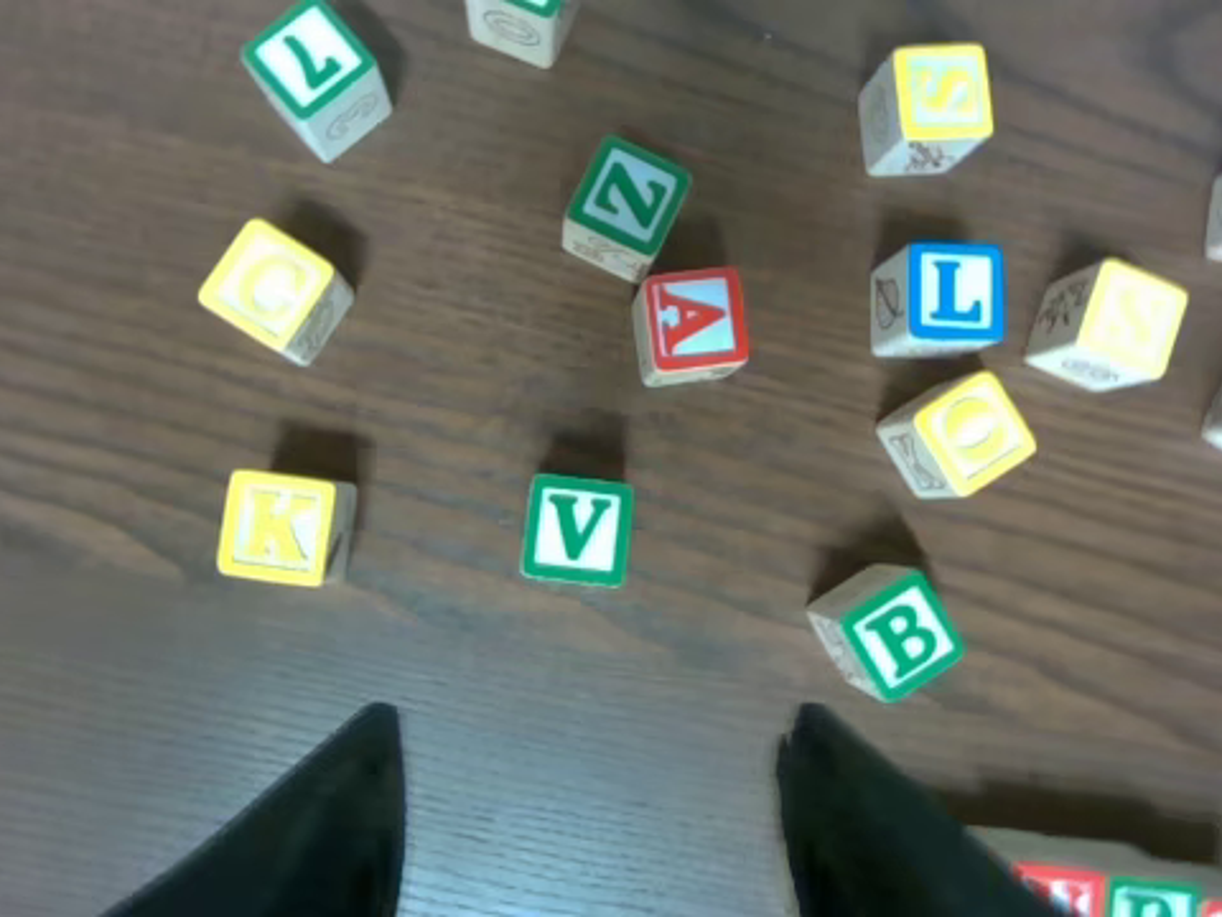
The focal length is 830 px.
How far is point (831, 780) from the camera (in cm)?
7.5
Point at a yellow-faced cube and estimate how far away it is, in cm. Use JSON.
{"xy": [955, 436], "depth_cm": 25.0}
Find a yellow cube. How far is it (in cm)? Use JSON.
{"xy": [271, 291], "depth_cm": 23.9}
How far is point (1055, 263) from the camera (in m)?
0.287
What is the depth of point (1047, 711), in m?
0.277
